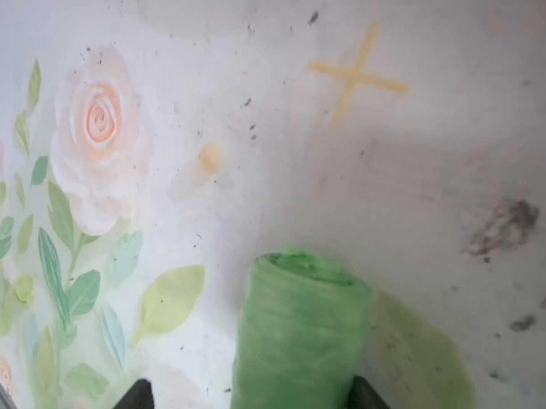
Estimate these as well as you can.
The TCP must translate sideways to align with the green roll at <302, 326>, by 1.4 centimetres to the right.
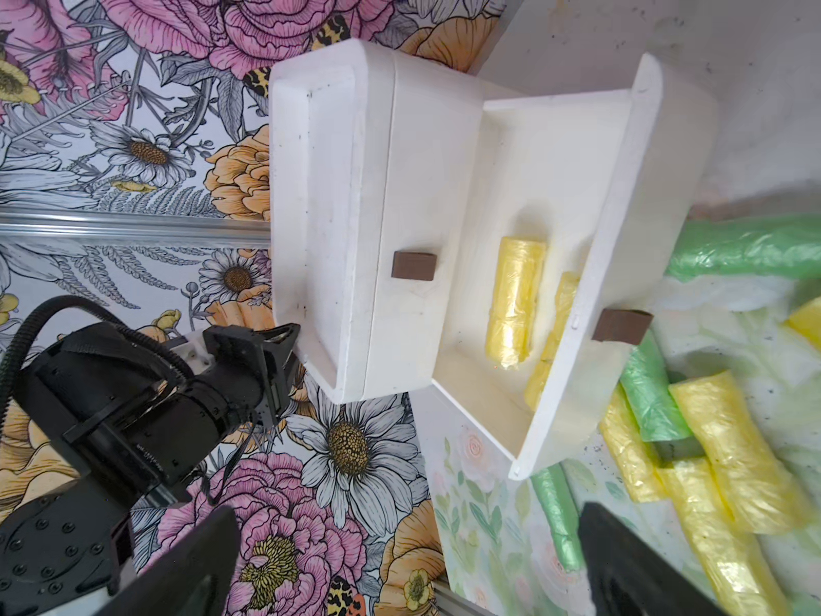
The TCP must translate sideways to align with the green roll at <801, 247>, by 23.5 centimetres to the right.
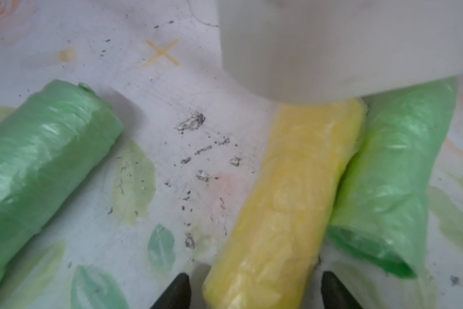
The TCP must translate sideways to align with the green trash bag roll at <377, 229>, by 4.5 centimetres to the right.
